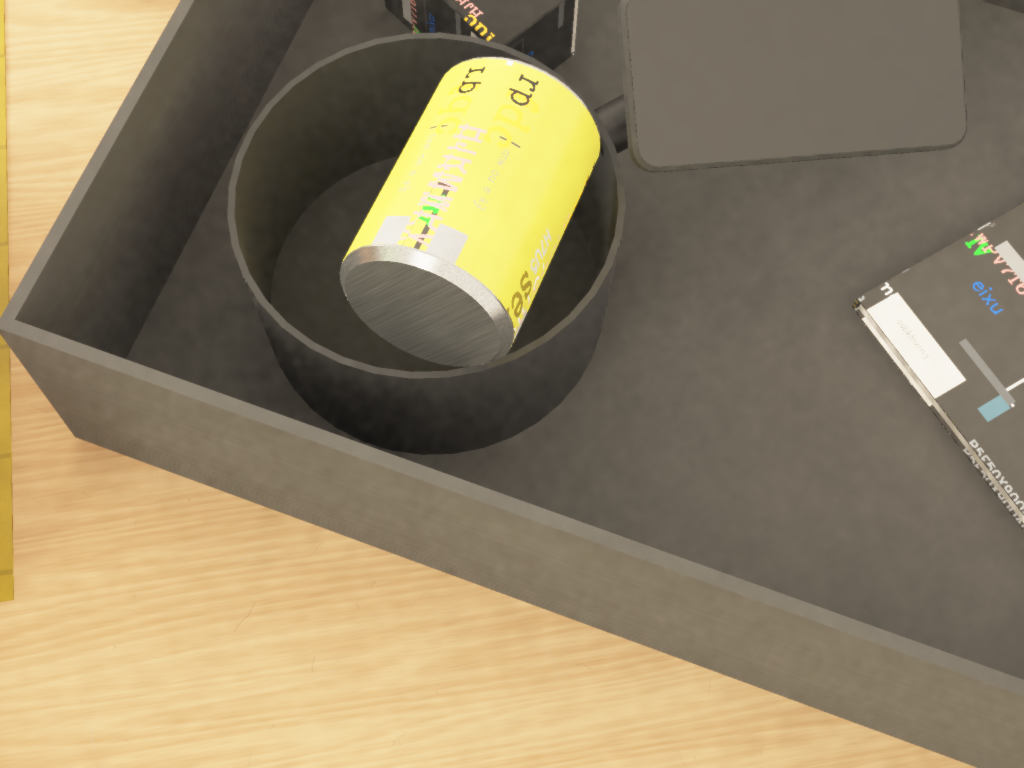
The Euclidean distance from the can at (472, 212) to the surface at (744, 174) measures twenty-three centimetres.
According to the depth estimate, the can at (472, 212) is fifty-six centimetres from the camera.
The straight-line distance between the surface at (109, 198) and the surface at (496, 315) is nineteen centimetres.
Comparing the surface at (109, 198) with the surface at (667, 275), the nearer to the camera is the surface at (109, 198).
